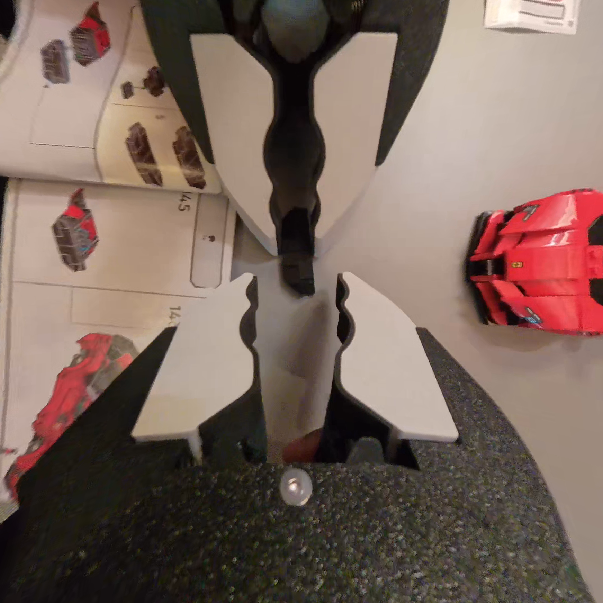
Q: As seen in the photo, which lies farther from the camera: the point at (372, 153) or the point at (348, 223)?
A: Looks like the point at (348, 223).
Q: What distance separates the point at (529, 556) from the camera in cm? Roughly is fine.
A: Approximately 5 cm.
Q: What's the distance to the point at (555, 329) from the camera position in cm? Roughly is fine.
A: 14 cm from the camera.
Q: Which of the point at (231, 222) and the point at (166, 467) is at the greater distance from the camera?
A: My answer is the point at (231, 222).
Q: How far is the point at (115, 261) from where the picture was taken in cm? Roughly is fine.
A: Looks like 15 cm.
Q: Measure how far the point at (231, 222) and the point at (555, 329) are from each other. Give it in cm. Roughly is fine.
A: About 17 cm, straight-line.
